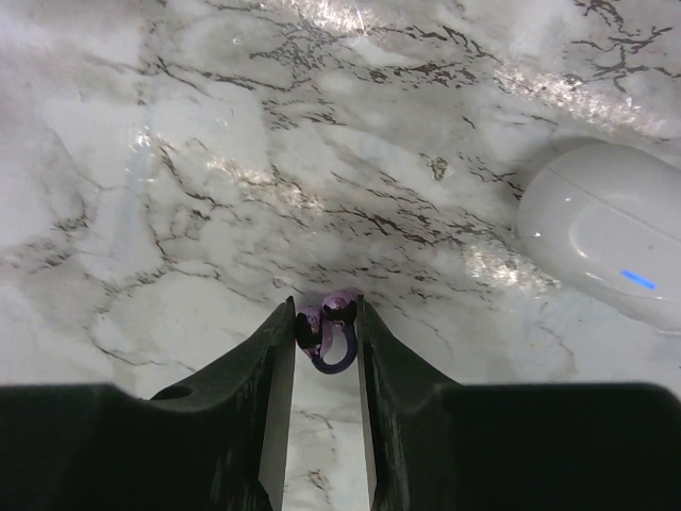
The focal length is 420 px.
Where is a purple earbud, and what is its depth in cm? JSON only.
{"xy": [338, 306], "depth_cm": 15.2}
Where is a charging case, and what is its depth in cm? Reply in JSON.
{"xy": [599, 220], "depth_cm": 10.6}
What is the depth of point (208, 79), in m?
0.131
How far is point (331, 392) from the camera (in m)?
0.172
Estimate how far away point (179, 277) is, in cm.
16.2
